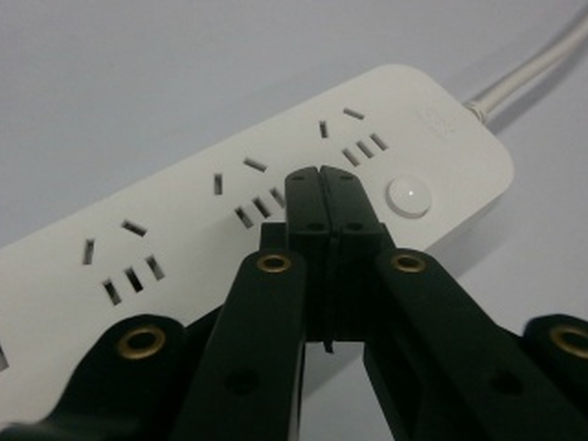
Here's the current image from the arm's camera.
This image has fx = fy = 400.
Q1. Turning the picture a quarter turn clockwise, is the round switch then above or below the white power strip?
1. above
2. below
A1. 2. below

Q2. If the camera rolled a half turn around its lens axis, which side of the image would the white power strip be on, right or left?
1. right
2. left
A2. 1. right

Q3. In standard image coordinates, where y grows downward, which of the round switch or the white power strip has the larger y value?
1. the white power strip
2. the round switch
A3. 1. the white power strip

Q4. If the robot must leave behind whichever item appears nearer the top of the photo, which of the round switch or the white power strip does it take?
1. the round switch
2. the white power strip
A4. 2. the white power strip

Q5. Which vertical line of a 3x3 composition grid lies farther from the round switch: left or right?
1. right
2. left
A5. 2. left

